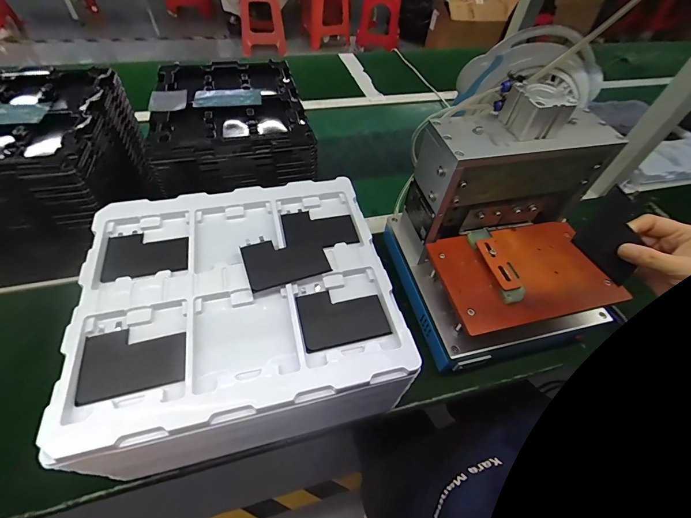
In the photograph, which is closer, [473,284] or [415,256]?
[473,284]

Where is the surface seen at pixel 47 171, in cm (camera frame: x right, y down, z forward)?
(-34.5, -10.2, 38.3)

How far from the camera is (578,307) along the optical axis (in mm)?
409

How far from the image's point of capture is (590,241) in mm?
314

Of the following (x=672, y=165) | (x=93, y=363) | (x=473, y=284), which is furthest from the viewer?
(x=672, y=165)

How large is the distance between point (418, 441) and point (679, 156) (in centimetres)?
89.5

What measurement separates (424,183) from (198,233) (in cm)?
28.8

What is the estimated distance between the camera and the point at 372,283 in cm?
37.5

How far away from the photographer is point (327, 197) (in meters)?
0.450

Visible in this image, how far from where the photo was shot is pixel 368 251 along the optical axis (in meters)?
0.391

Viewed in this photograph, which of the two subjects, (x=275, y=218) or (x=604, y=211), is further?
(x=604, y=211)

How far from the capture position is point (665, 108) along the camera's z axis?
0.584 meters

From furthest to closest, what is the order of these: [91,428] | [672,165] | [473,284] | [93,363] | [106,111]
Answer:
1. [672,165]
2. [106,111]
3. [473,284]
4. [93,363]
5. [91,428]

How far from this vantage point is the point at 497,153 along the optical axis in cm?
36.0

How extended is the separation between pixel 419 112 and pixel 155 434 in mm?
890

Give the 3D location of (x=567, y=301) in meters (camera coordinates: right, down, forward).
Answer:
(0.277, 0.053, 0.411)

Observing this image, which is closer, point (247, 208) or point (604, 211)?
point (247, 208)

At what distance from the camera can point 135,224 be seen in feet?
1.309

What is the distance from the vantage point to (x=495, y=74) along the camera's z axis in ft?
1.904

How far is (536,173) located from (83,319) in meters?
0.515

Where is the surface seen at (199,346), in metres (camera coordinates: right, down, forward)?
(-0.139, 0.083, 0.315)

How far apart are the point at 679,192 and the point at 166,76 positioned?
108.9 centimetres

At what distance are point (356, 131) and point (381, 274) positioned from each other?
1.864ft
